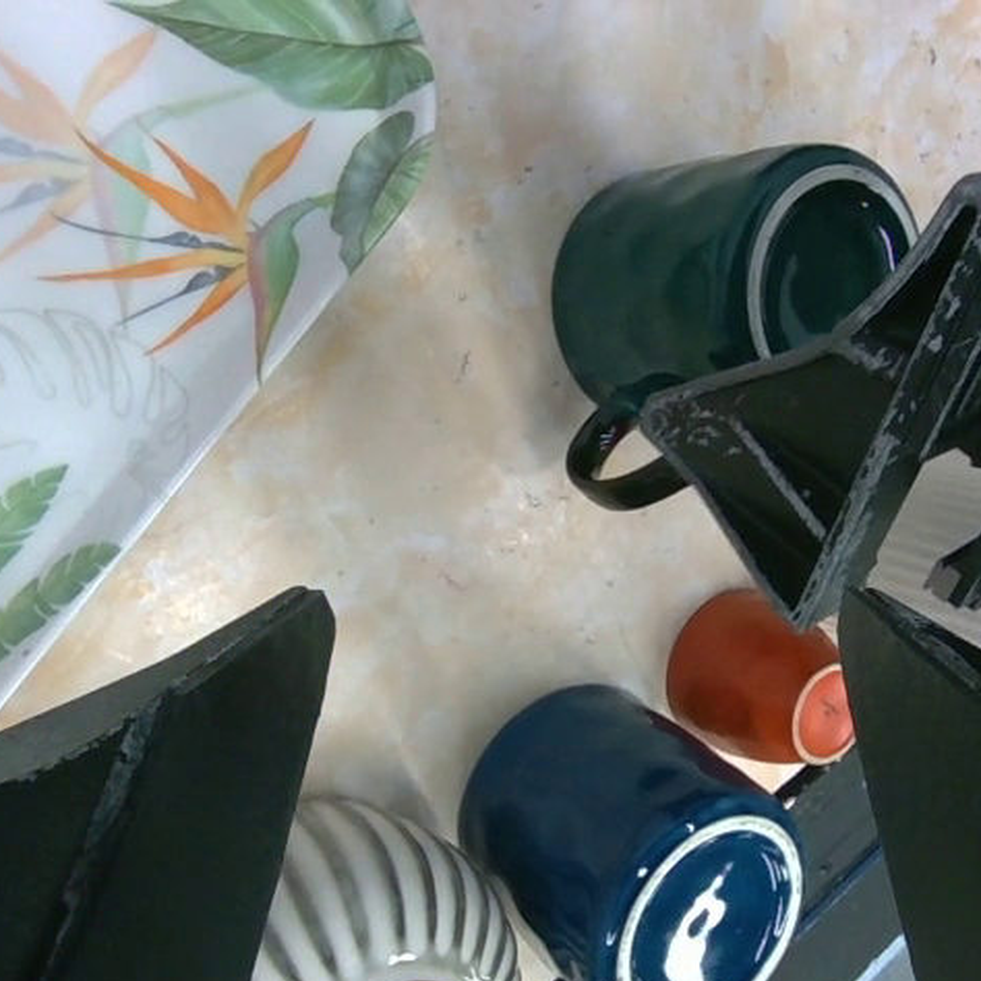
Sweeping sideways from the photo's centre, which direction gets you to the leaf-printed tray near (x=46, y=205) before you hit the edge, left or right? left
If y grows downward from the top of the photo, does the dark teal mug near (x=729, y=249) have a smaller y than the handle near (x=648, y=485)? yes
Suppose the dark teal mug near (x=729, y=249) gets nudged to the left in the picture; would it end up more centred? yes
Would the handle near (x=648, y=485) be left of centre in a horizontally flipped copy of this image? yes
